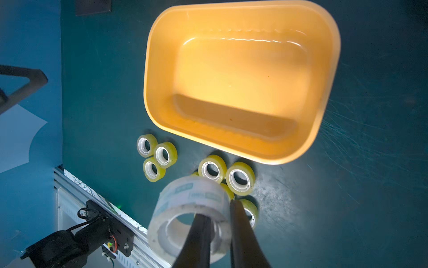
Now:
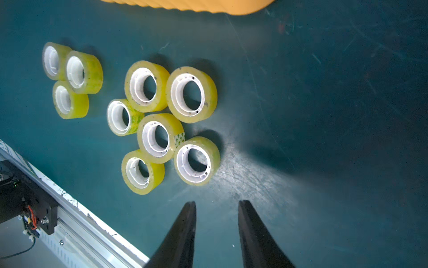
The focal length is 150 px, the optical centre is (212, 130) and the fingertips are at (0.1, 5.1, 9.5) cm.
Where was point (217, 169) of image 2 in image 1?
[257, 220]
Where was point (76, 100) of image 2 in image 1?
[160, 171]
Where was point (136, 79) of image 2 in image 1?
[205, 165]
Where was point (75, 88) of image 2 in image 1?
[161, 164]
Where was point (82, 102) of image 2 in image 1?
[162, 171]
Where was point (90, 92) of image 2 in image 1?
[169, 166]
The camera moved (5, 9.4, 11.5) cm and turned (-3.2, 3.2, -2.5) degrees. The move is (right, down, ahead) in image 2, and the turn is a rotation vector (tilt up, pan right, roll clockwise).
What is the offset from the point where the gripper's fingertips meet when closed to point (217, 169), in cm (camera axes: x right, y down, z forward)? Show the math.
Match in image 1: (257, 220)
Lens distortion: small, but non-square pixels can throw off triangulation
Depth by eye ≈ 15.0 cm
Right of the camera ≈ 0.5 cm
Down from the camera ≈ 3.6 cm
From the fingertips = (right, down, depth) − fingertips = (0.5, 3.6, 15.0) − (0.1, 5.1, 9.5) = (0.4, -1.5, 5.5) cm
Would the fingertips close on that exact spot? no
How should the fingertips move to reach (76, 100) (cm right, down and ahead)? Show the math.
Match in image 1: (160, 171)
Lens distortion: small
Corrected for the turn = (160, 171) rotated by (3.2, -3.2, 2.5) degrees = (150, 160)
Shift in x = 150 − 76 = 74 px
Pixels from centre = 150 − 212 = -62 px
Depth = (focal length × move right − pixels from centre × move ahead) ÷ shift = (150 × 5 − (-62) × 11.5) ÷ 74 = (750 − (-713)) ÷ 74 = 1463 ÷ 74 = 19.8 cm
Right of the camera ≈ -18.0 cm
Down from the camera ≈ -3.6 cm
From the fingertips = (right, down, depth) − fingertips = (-18.0, -3.6, 19.8) − (0.1, 5.1, 9.5) = (-18.1, -8.7, 10.3) cm
Would the fingertips close on that exact spot? no
